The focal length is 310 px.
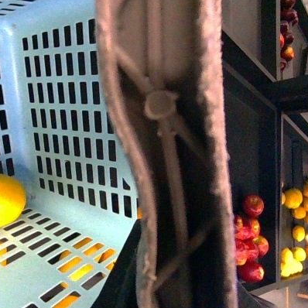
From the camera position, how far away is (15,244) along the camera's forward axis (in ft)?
0.908

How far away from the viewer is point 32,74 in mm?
305

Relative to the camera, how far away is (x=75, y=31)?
258mm

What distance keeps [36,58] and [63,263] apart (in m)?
0.195

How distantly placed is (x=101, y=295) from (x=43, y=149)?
0.279 metres

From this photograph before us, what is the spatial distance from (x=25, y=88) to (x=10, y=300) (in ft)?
0.670

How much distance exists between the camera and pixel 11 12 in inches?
10.88

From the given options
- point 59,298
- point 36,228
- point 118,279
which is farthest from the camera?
point 36,228

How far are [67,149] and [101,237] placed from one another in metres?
0.093

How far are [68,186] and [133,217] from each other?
86 millimetres

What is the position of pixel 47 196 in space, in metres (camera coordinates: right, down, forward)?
(-0.121, 0.048, 0.340)

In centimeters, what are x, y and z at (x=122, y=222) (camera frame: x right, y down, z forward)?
(-3.0, 6.4, 28.6)

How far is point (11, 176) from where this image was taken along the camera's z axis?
1.088 ft

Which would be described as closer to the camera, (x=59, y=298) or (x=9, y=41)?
(x=59, y=298)

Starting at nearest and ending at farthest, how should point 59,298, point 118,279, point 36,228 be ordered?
point 118,279, point 59,298, point 36,228

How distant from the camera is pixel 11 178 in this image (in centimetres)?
29.7

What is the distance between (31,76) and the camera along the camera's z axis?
308mm

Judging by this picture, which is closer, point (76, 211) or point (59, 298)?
point (59, 298)

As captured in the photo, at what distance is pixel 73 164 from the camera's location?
30.5cm

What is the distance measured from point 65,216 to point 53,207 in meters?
0.021

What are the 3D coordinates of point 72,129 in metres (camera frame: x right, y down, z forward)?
(-0.079, -0.023, 0.292)

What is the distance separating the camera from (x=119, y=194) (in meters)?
0.280
